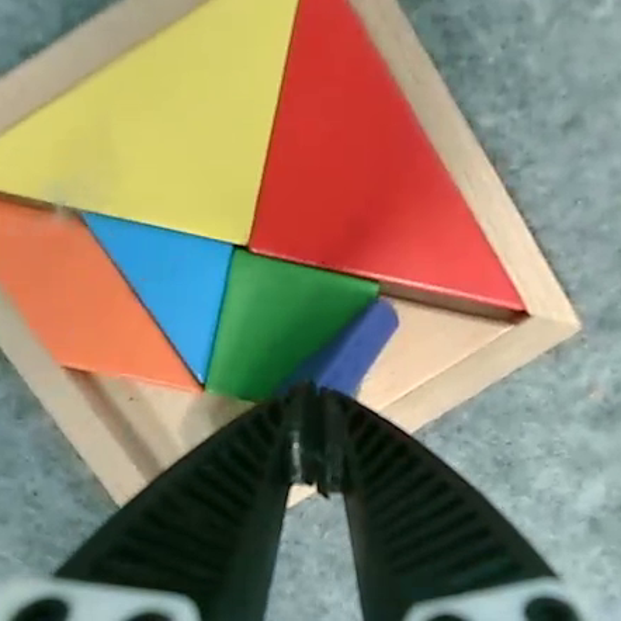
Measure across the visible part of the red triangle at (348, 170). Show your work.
True span ≈ 4.4 cm
Endpoints: (255, 224), (420, 129)
Span in the image = √((420 - 255)² + (224 - 129)²) = 190 px
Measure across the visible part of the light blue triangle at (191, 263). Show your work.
True span ≈ 2.3 cm
Endpoints: (141, 299), (221, 242)
Span in the image = √((221 - 141)² + (299 - 242)²) = 98 px
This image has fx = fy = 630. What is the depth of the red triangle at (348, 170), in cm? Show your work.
Depth = focal length · true span / span in the image = 630 · 4.4 / 190 = 14.6 cm
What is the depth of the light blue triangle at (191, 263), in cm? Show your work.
Depth = focal length · true span / span in the image = 630 · 2.3 / 98 = 14.8 cm
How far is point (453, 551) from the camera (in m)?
0.085
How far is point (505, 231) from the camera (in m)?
0.151
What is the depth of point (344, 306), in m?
0.150
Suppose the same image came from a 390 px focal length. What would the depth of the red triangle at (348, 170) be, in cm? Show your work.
Depth = focal length · true span / span in the image = 390 · 4.4 / 190 = 9.0 cm
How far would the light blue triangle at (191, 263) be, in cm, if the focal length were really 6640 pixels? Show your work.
Depth = focal length · true span / span in the image = 6640 · 2.3 / 98 = 155.8 cm
